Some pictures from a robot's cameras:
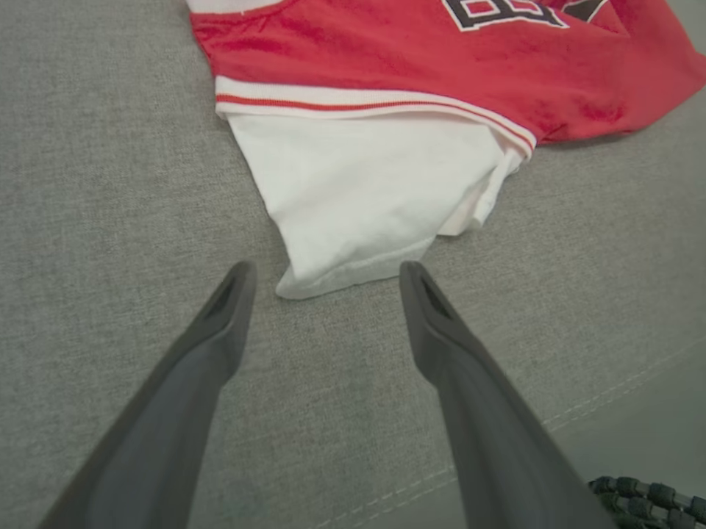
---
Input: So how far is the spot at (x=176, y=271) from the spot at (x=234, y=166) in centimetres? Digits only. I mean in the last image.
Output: 5.2
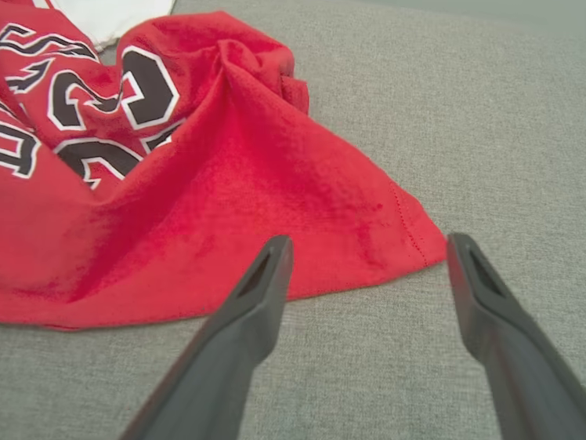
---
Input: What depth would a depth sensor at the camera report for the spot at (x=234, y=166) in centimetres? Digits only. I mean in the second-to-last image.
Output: 15.0
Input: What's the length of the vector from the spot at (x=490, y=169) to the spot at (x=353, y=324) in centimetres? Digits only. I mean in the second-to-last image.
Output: 9.4
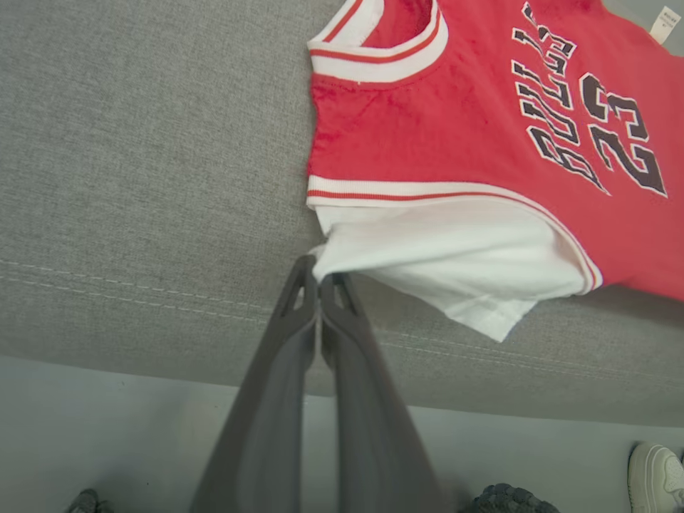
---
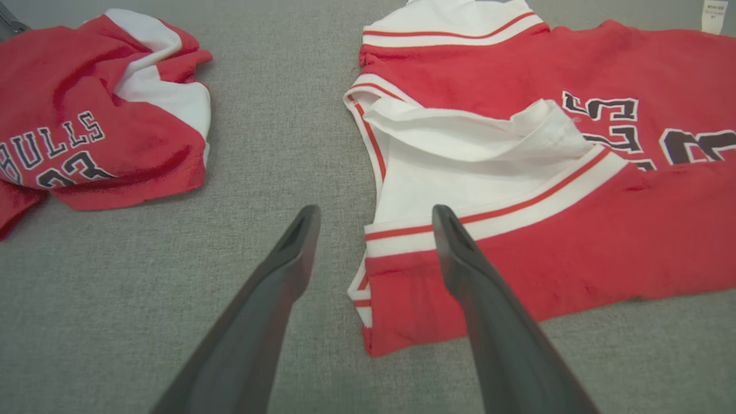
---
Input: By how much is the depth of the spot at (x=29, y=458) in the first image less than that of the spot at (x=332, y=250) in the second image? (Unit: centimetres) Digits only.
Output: 10.8
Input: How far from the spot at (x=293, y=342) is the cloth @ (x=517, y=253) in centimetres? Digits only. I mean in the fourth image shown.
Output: 12.4
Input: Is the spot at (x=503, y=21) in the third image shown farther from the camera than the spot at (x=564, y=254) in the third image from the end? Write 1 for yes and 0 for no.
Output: 1
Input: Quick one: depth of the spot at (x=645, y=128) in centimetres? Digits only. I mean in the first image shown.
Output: 25.3
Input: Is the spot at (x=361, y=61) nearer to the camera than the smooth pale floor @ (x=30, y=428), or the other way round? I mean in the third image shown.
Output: spot at (x=361, y=61)
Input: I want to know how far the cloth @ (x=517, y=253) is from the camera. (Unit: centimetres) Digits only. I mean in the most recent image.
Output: 14.7
